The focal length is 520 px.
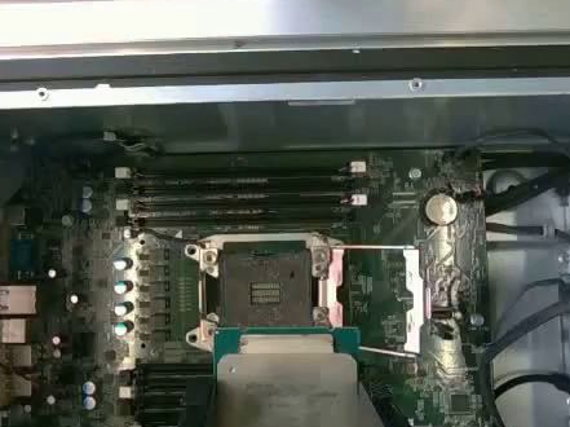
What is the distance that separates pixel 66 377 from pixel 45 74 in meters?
0.21

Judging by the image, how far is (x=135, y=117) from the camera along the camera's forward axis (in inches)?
10.01

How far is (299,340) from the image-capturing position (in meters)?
0.16

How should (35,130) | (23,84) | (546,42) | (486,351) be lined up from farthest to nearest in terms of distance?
(546,42) → (486,351) → (35,130) → (23,84)

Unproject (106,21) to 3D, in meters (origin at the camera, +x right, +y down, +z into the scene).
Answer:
(-0.129, -0.139, 0.361)

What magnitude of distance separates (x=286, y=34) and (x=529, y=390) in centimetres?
29.2

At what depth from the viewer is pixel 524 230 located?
0.35m

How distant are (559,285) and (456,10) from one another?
201 millimetres

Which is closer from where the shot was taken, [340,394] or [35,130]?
[340,394]

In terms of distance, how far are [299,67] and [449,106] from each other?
0.291 feet

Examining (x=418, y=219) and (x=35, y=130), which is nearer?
(x=35, y=130)

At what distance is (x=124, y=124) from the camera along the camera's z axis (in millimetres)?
271

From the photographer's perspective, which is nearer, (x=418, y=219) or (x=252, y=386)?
(x=252, y=386)

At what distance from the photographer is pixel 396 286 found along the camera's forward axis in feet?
1.09

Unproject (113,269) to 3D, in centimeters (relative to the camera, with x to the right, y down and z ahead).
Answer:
(-11.1, 3.6, 32.7)

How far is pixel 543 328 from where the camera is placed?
13.74 inches

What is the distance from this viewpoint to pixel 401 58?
0.619 ft

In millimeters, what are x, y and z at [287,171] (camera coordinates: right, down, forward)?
(1, -27, 334)

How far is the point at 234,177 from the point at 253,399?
0.640 feet

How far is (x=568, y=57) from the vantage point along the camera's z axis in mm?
191

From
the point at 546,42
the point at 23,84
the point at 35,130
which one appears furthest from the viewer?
the point at 546,42

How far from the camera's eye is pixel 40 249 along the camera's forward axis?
32.6cm

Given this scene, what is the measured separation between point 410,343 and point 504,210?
129 mm
